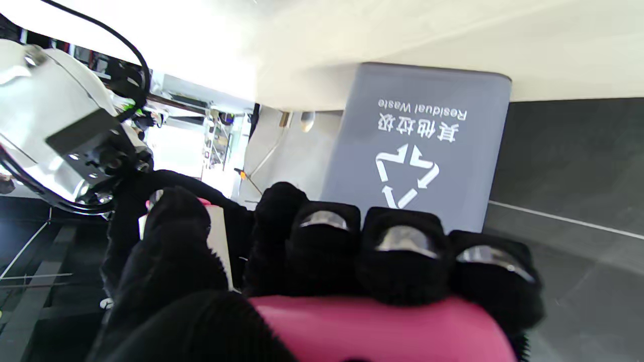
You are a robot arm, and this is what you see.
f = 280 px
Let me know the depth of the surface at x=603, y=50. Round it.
9 inches

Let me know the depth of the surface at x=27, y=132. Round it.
8 inches

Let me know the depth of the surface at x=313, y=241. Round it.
3 inches

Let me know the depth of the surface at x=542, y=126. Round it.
16 inches

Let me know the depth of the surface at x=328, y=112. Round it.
35 inches

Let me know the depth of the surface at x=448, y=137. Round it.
13 inches

